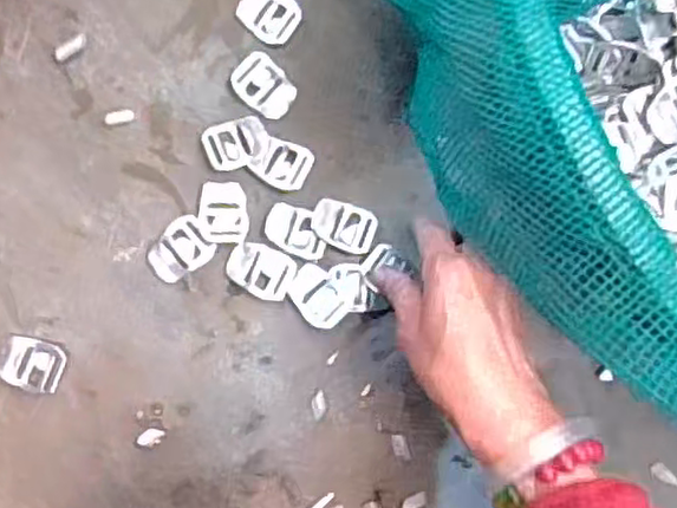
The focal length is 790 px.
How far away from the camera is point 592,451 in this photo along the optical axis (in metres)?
0.37

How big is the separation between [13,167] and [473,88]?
0.28 meters

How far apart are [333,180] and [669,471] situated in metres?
0.28

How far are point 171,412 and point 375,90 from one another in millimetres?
236

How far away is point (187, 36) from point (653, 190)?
28.9 cm

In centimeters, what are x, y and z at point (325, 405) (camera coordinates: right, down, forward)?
(-0.9, 9.1, 47.5)

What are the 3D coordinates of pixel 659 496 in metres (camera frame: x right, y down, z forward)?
(0.200, 0.152, 0.509)

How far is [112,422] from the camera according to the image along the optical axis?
45.5cm

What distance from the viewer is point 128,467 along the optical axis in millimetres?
453

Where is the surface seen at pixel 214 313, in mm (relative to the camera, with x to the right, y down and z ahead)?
(-75, 36, 470)

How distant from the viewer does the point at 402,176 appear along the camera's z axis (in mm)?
496

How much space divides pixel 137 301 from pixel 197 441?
0.09m

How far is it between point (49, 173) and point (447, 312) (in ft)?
0.82

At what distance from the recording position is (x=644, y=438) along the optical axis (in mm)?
506

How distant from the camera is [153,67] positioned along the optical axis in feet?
1.57

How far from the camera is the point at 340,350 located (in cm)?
48.1

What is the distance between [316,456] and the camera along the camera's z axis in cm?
47.3

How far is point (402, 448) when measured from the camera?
476mm
